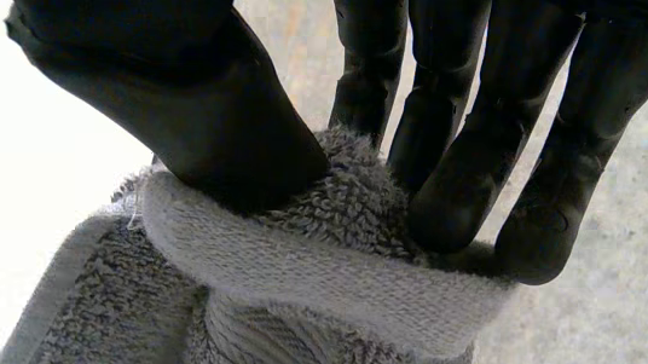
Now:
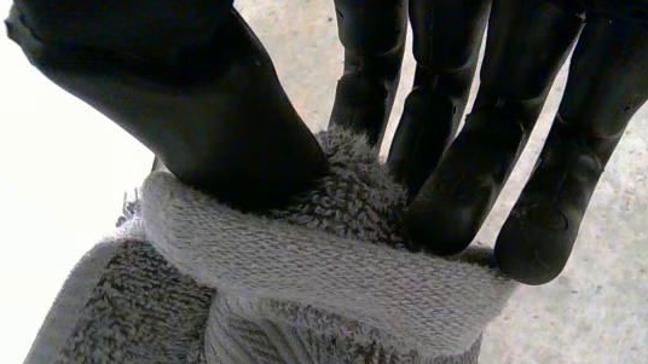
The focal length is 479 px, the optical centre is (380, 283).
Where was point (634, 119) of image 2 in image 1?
out of view
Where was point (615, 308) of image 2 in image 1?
[646, 256]
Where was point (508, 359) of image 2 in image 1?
[529, 303]
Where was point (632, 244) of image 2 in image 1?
out of view
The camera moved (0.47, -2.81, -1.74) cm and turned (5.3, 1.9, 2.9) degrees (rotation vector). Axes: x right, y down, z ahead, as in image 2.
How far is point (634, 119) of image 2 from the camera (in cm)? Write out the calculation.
Same point in image 1: out of view, so can't triangulate
Depth by eye: about 63.3 cm
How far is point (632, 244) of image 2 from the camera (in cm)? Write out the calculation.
Same point in image 1: out of view, so can't triangulate
Depth by eye: about 62.6 cm
